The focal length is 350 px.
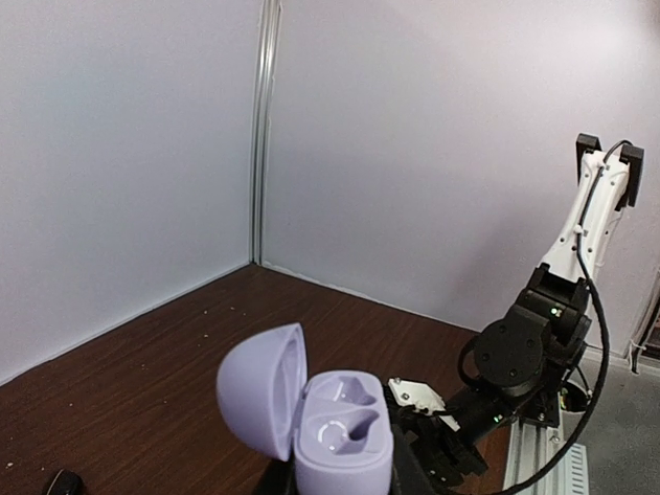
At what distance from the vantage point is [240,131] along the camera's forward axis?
847mm

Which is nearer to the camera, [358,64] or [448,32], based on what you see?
[448,32]

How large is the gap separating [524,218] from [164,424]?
2.432 feet

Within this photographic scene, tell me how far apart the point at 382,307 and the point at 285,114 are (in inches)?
21.24

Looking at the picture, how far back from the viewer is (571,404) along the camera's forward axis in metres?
0.462

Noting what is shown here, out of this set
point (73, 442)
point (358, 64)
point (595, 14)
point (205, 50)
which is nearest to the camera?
point (73, 442)

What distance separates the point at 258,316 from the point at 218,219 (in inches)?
11.53

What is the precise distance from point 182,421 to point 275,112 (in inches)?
29.65

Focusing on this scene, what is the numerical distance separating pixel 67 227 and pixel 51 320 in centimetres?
17.0

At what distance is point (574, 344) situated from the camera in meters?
0.273

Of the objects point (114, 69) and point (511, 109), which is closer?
point (114, 69)

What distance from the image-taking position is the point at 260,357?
6.8 cm

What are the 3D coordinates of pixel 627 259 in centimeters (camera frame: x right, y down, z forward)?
(61.8, 1.9, 55.1)

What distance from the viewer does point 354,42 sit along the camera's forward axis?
0.728 m

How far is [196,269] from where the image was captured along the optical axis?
2.665 ft

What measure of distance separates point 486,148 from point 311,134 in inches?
16.52

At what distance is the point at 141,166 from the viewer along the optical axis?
0.617m

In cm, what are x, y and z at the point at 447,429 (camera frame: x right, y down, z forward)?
(10.8, 16.8, 28.3)

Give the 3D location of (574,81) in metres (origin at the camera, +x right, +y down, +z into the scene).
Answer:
(0.481, -0.335, 0.527)

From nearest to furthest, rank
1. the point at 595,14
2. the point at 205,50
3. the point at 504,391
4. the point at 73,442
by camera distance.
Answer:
1. the point at 504,391
2. the point at 73,442
3. the point at 595,14
4. the point at 205,50

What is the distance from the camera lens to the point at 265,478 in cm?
6.3

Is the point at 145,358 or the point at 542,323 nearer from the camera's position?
the point at 542,323

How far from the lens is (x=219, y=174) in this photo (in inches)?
32.25
